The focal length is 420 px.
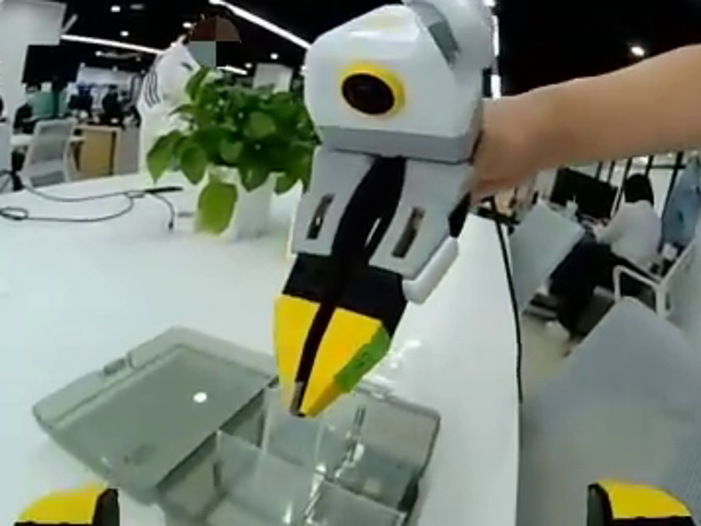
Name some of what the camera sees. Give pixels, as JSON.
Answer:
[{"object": "grey mesh chair", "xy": [694, 432]}]

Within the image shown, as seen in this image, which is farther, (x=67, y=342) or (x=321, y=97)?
(x=67, y=342)

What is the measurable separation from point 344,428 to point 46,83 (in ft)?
12.95

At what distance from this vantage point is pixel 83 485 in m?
0.18

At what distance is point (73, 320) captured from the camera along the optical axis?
353mm

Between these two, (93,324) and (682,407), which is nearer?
(682,407)

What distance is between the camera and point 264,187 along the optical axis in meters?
0.72

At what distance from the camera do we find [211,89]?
2.176 feet

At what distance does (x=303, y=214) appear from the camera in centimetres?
19.6

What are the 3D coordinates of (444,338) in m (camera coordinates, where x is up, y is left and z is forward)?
(-0.092, -0.117, 0.496)

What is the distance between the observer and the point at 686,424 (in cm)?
19.0

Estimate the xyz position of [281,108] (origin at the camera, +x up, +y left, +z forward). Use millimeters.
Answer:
(260, 113, 652)

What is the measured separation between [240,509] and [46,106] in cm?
387.4

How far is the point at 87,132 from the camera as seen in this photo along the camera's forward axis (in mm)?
3836

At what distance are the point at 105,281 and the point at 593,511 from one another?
0.53 metres

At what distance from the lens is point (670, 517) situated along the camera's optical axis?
0.06 metres

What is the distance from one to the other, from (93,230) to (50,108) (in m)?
3.26

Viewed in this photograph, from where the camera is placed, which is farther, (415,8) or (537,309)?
(537,309)
